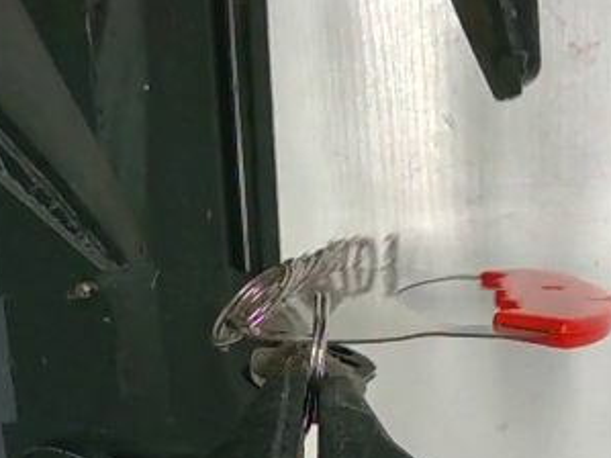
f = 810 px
Relative to the camera, point 117,78 sits at a depth of 372 mm.
In the comparison between point 419,454 and point 389,456, the closer to the camera is point 389,456.
Between point 597,399 and point 62,332, the one more in the foreground is point 597,399.
The distance between the lens and point 125,64 is 369 mm.
Looking through the camera, point 428,315 is about 326 mm away.
